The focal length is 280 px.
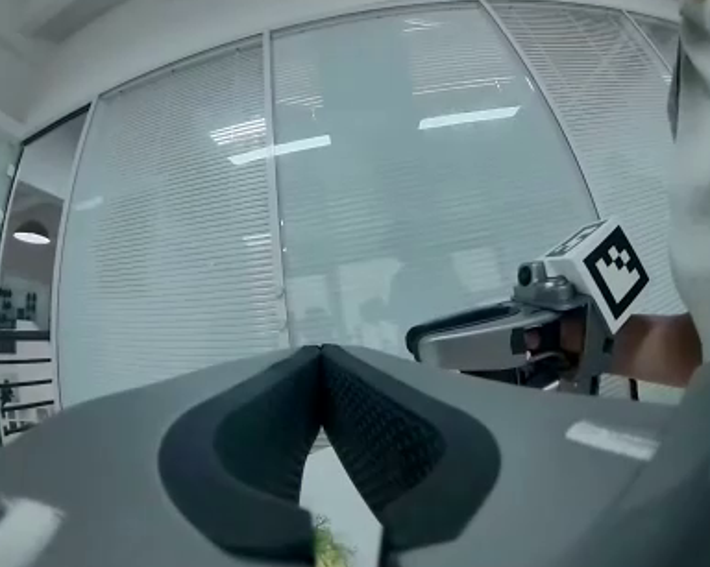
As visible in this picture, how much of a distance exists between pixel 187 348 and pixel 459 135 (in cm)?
118.9

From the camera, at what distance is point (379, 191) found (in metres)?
0.862

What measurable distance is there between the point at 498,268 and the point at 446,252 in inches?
6.66

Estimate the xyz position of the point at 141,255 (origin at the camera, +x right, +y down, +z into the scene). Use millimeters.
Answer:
(-819, -67, 905)

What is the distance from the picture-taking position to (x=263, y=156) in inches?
35.28

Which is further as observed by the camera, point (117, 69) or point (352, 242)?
point (117, 69)

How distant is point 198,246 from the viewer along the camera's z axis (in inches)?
35.06

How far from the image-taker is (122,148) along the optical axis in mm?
955

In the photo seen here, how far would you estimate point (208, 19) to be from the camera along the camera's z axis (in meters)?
0.967

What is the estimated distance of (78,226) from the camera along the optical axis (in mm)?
938

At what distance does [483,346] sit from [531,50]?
143.7cm

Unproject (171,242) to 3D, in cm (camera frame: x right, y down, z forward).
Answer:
(-67.7, -12.2, 89.9)

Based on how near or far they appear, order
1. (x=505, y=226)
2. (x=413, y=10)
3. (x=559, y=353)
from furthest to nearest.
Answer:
(x=413, y=10) → (x=505, y=226) → (x=559, y=353)

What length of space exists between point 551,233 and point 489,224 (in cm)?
22.5

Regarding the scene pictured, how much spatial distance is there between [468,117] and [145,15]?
223.1 centimetres

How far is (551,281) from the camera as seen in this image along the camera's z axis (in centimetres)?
21.6

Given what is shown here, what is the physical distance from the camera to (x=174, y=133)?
940mm

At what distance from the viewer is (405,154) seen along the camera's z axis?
0.866 meters

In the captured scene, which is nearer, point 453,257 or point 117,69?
point 453,257

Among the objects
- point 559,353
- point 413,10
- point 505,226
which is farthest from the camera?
point 413,10

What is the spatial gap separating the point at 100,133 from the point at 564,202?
2.142 meters

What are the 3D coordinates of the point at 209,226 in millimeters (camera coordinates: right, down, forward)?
(-513, -185, 892)
